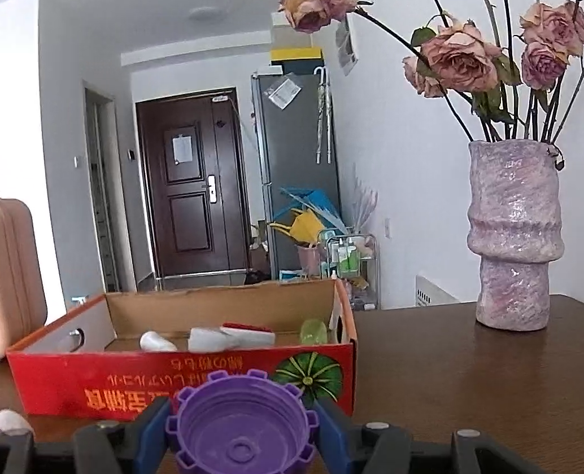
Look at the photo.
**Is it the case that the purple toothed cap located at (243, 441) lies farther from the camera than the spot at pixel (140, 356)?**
no

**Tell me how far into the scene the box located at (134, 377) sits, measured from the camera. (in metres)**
0.325 m

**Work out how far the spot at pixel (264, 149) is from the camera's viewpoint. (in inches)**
121.7 in

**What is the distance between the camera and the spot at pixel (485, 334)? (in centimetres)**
49.8 cm

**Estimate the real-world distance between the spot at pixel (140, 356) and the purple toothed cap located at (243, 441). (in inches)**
9.0 in

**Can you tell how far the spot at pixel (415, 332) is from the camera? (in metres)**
0.524 m

